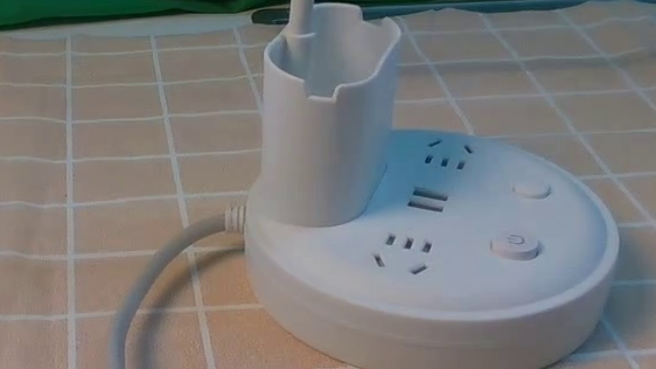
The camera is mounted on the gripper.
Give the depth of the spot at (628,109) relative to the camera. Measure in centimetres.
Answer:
Roughly 54.7cm
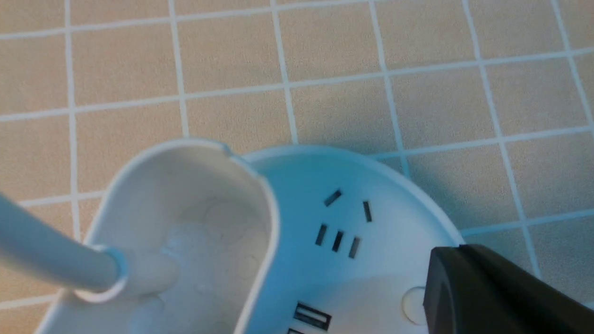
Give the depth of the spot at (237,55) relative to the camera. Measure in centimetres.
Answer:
Roughly 18.8cm
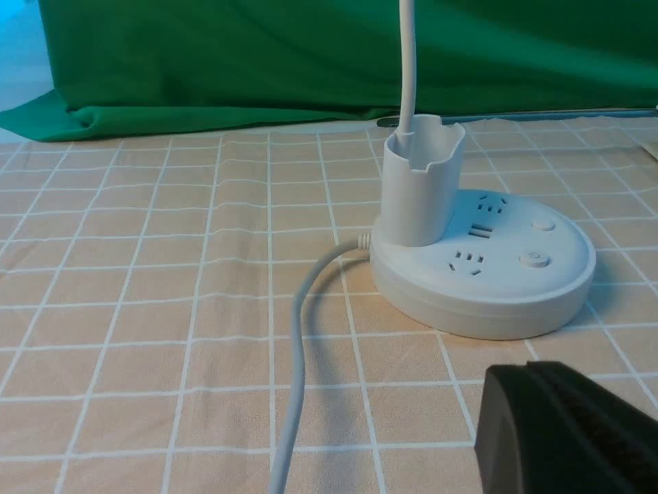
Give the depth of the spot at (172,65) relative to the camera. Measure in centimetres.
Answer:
Roughly 60.8cm
